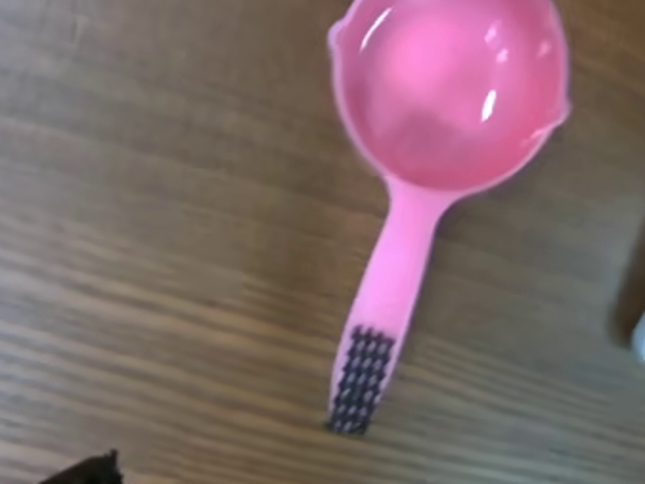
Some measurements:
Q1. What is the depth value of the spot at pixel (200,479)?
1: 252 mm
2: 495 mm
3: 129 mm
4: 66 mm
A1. 1

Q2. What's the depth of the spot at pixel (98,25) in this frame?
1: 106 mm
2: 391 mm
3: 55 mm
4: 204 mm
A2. 4

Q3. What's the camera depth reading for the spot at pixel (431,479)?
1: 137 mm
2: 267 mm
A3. 2

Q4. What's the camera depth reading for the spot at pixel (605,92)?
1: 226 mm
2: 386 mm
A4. 1

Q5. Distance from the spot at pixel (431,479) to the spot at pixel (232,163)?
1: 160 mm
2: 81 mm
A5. 1

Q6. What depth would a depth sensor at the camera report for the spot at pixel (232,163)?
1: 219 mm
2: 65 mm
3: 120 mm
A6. 1

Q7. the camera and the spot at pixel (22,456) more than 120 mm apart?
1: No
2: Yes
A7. 2

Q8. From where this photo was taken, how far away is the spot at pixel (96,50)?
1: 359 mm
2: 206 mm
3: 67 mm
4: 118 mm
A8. 2

